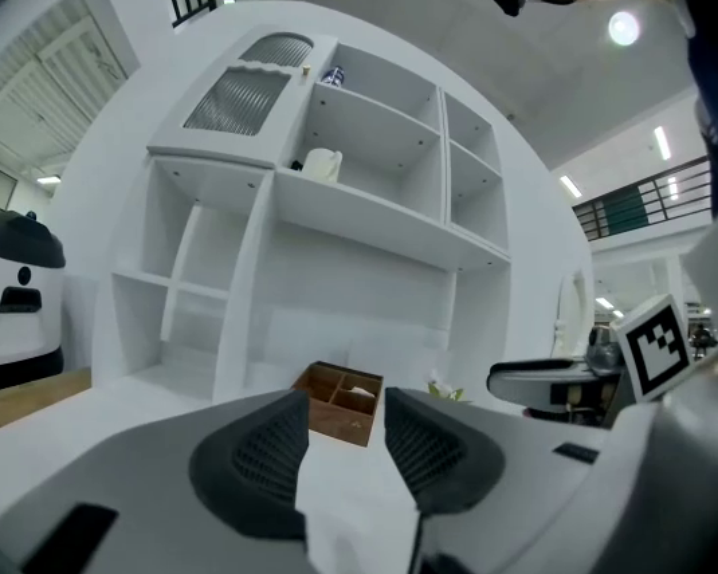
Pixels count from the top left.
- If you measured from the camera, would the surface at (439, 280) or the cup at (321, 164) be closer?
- the cup at (321, 164)
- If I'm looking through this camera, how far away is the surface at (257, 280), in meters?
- approximately 0.434 meters
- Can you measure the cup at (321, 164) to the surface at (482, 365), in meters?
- approximately 0.724 meters
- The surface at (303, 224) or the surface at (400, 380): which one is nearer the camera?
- the surface at (303, 224)
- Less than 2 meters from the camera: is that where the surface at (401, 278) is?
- yes
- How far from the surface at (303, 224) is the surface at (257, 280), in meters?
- approximately 0.235 meters
